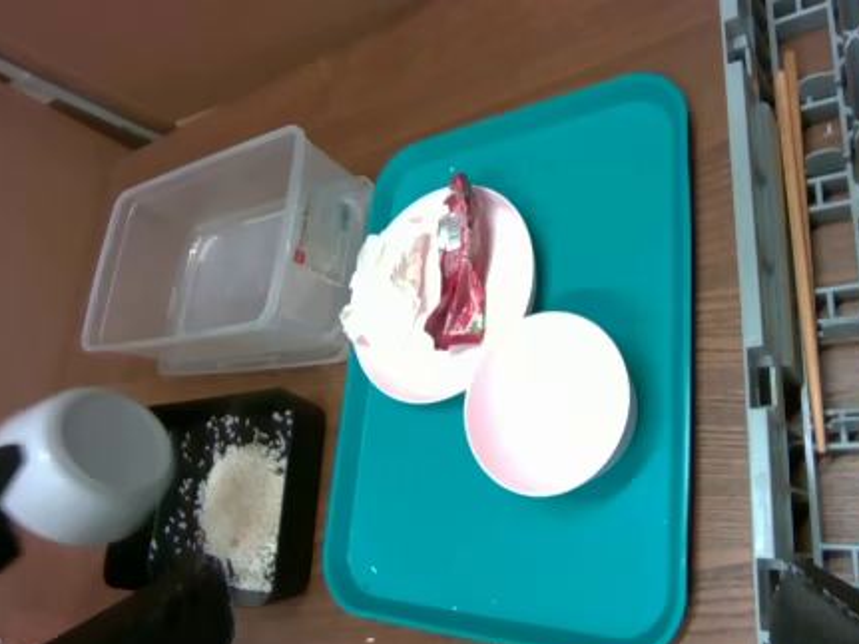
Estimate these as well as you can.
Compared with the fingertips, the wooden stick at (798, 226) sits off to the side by 17 centimeters to the right.
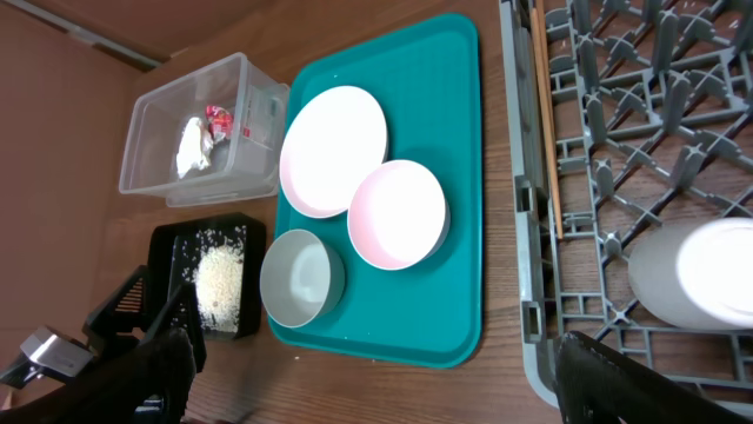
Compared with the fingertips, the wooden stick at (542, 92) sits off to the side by 16 centimeters to the right.
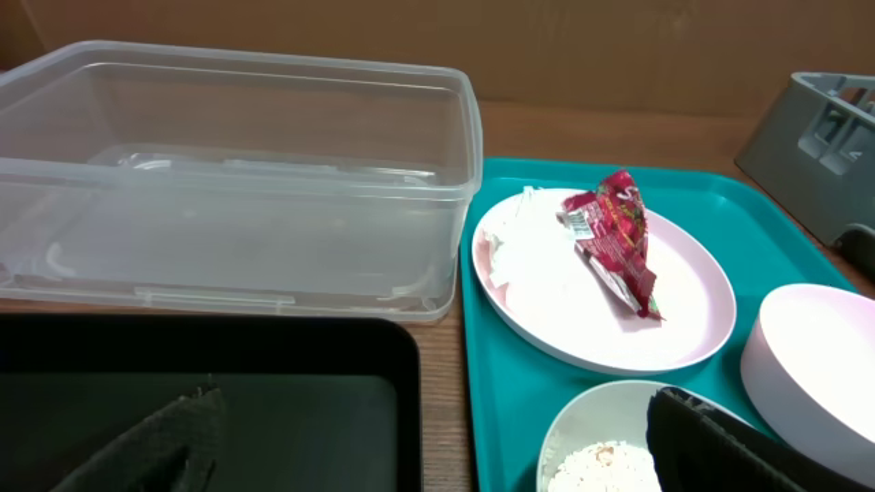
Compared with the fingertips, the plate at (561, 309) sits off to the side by 8 centimeters to the right.
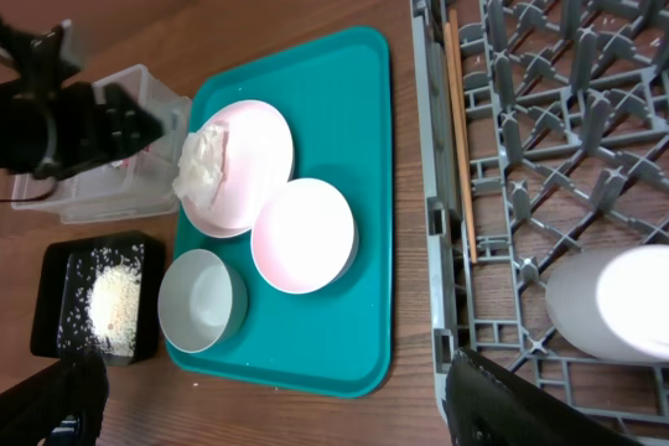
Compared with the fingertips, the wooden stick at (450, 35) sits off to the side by 17 centimeters to the right.
